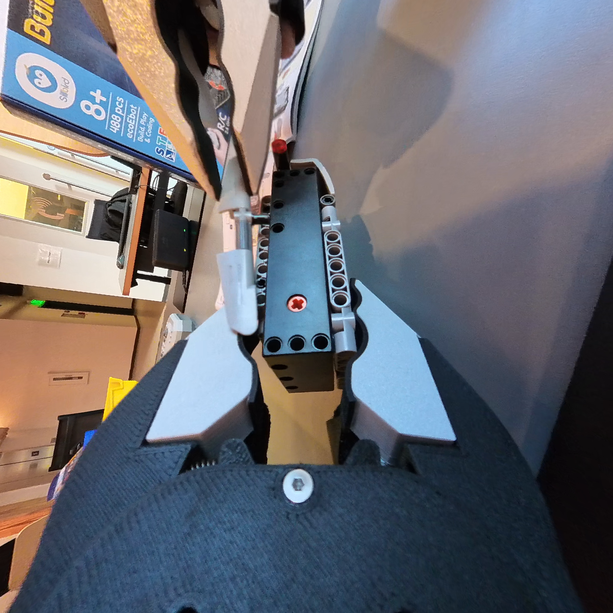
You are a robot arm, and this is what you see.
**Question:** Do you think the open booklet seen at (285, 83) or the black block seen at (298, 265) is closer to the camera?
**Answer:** the black block

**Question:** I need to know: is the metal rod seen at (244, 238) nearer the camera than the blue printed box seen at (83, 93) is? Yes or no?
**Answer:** yes

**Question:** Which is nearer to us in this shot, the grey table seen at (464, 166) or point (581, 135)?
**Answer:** point (581, 135)

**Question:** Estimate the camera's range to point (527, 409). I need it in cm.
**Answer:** about 9 centimetres

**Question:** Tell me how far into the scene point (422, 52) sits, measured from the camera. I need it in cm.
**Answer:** about 14 centimetres

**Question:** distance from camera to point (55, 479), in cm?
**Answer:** about 172 centimetres

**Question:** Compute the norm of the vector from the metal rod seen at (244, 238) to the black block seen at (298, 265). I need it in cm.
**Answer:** about 3 centimetres

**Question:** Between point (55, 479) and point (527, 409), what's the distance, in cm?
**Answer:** about 265 centimetres

